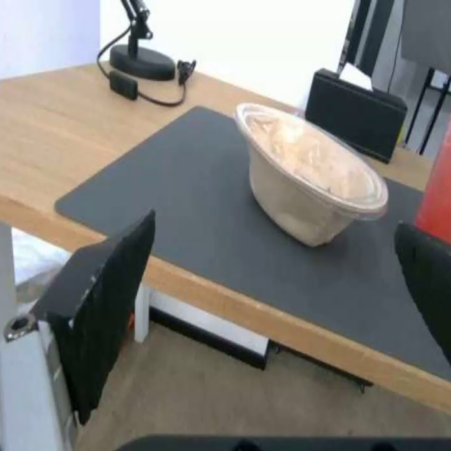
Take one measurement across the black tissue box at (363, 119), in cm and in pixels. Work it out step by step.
True size ≈ 19.5 cm
Edges: (309, 98), (399, 133)
Size in pixels = √((399 − 309)² + (133 − 98)²) = 97 px
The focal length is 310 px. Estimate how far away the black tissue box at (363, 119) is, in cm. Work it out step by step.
Depth = focal length × true size / size in pixels = 310 × 19.5 / 97 = 62.3 cm
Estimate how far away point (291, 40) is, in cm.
80.5
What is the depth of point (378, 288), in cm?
31.2
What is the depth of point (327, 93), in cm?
65.5
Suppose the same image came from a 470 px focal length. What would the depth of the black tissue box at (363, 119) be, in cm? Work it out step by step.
Depth = focal length × true size / size in pixels = 470 × 19.5 / 97 = 94.5 cm
